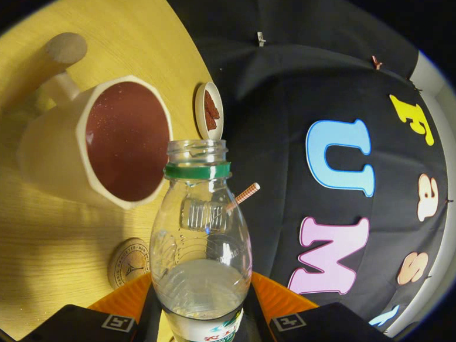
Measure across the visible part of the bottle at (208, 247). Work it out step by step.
Physical size ≈ 5.2 cm
Opposite edges: (150, 247), (250, 247)
Size in the image = 250 - 150 = 100 px
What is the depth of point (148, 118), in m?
0.115
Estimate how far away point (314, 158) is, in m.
0.615
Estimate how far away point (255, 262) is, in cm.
63.0
